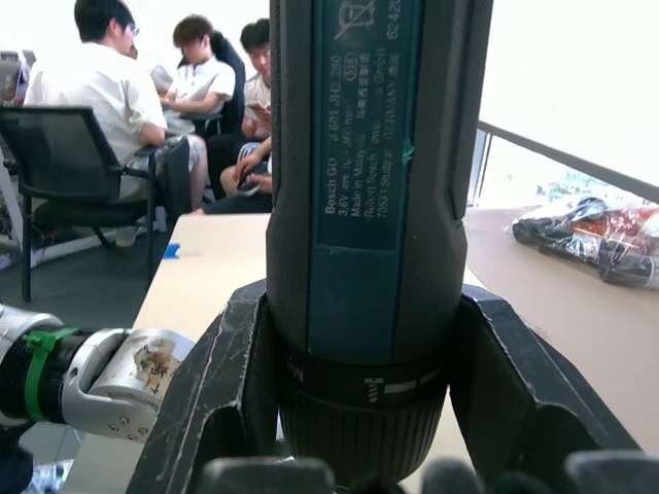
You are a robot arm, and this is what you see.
Q: Okay, point <85, 380> versus the electric screwdriver at <366, 206>: which one's closer to the camera?
A: the electric screwdriver at <366, 206> B: point <85, 380>
A: A
Q: please estimate depth for point <550, 224>
A: 26.9 cm B: 58.1 cm
A: B
Q: Which is the closer of the two, point <27, 343> or point <400, 473>?
A: point <400, 473> B: point <27, 343>
A: A
Q: Determine whether point <119, 76> is positioned farther from the camera than point <437, 325>.
A: No B: Yes
A: B
Q: Point <119, 407> is how far from the camera?
A: 41.1 cm B: 11.1 cm C: 79.3 cm D: 21.3 cm
A: D
Q: Say how far point <119, 76> is from the electric screwdriver at <366, 206>.
A: 325.2 cm B: 160.8 cm C: 228.7 cm
A: B
Q: What's the length of the vector from point <400, 473> to point <119, 407>?
A: 9.7 cm B: 18.4 cm
A: B
